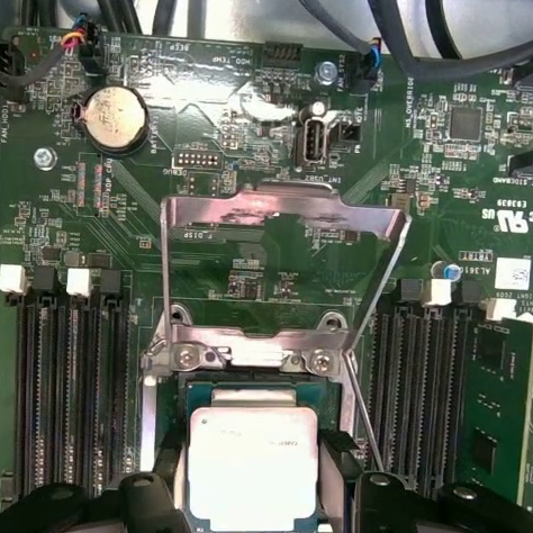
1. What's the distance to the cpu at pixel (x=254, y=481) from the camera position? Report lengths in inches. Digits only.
5.8
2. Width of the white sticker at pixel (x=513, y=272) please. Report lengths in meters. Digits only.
0.014
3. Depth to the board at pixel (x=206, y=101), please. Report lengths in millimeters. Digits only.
155
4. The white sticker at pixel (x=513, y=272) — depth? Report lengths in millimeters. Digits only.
164
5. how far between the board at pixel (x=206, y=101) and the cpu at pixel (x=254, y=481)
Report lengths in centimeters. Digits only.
13.1
